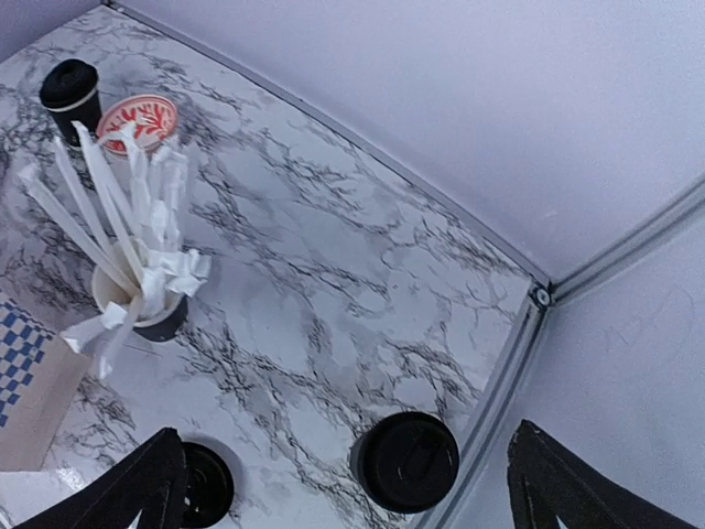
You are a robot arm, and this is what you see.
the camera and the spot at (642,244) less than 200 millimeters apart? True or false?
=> False.
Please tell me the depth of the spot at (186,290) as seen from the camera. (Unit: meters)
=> Approx. 0.204 meters.
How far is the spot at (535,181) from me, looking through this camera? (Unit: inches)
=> Approx. 18.4 inches.
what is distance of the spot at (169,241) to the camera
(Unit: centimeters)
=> Approx. 20.7 centimeters.
